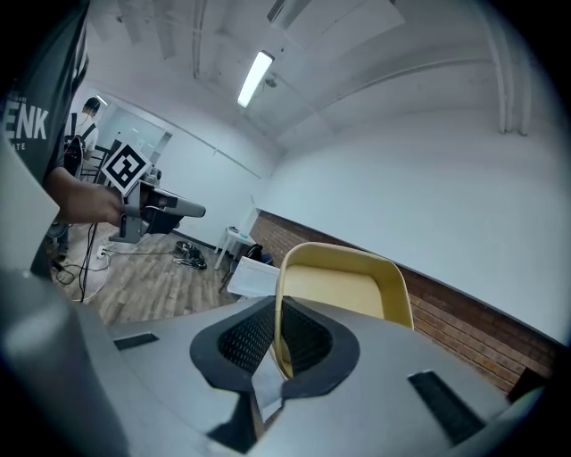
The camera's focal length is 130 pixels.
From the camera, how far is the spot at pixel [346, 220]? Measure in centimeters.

121.1 cm

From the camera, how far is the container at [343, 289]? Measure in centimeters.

14.6 cm

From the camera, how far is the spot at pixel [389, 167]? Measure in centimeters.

101.9 cm

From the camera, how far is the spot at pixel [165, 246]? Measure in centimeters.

200.8 cm

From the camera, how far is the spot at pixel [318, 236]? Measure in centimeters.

158.3 cm

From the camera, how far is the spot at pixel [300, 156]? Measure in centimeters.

258.6 cm

